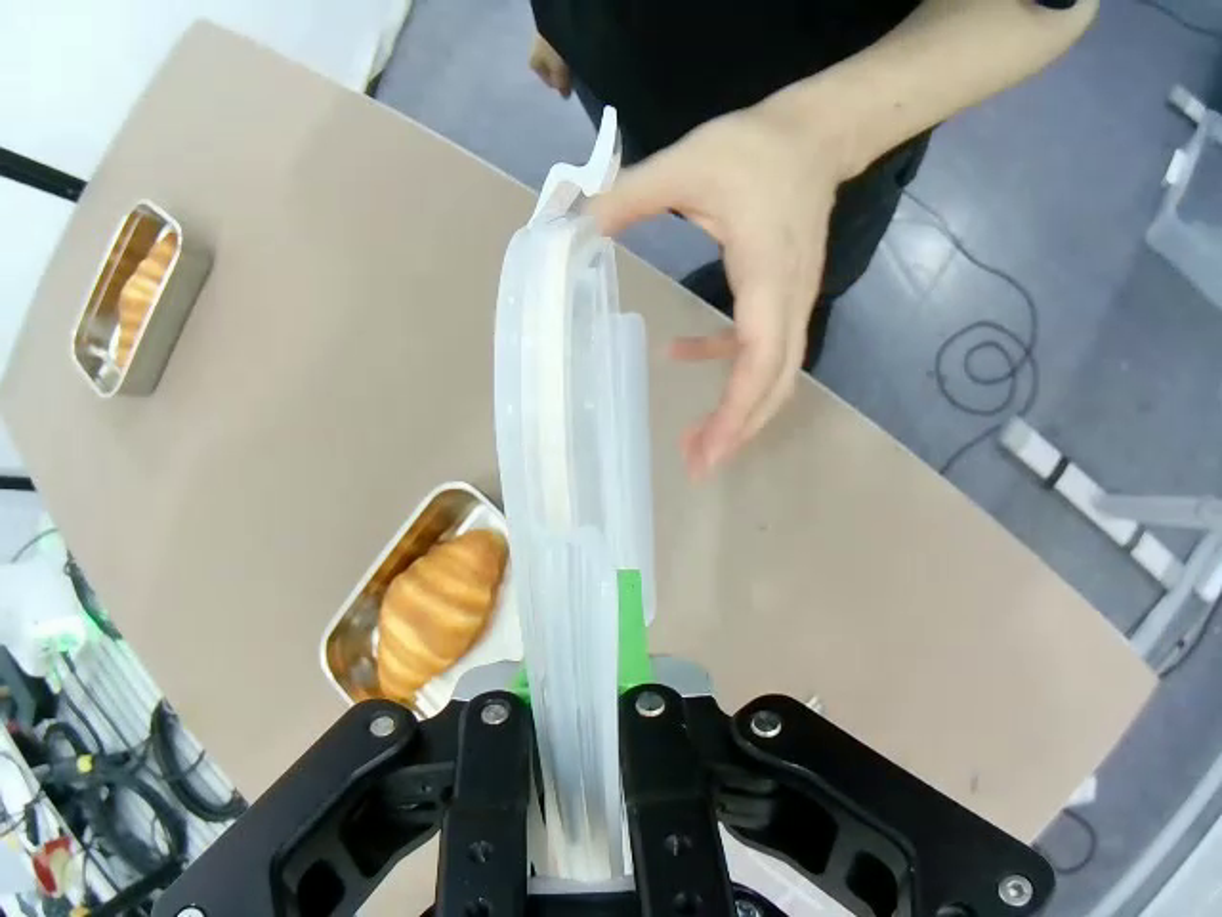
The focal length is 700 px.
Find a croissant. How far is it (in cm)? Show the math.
Location: (440, 602)
Endpoints: (403, 574), (473, 644)
Size in the image = sqrt((473 - 403)^2 + (644 - 574)^2) = 99 px
Real size: about 6.9 cm
Distance from the camera = focal length * real size / size in the image = 700 * 6.9 / 99 = 48.8 cm
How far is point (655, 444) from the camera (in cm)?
46.4
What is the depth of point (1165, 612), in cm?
106.6
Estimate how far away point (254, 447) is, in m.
0.553
